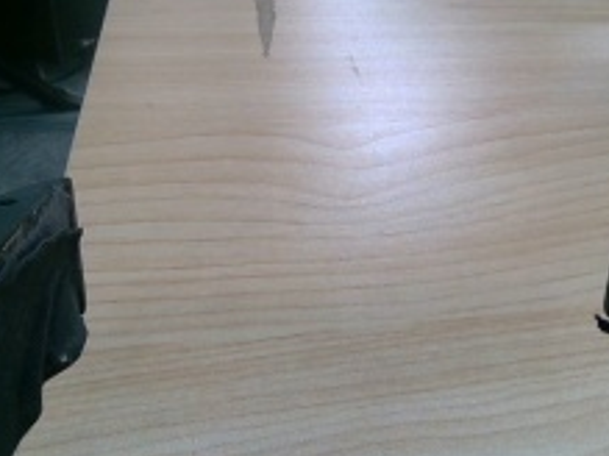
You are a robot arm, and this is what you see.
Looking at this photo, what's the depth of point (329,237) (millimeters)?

168 millimeters

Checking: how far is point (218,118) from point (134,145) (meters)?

0.031 meters

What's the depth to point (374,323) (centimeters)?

14.7 centimeters

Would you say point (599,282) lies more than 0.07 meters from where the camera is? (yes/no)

yes

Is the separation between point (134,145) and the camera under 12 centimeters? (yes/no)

no

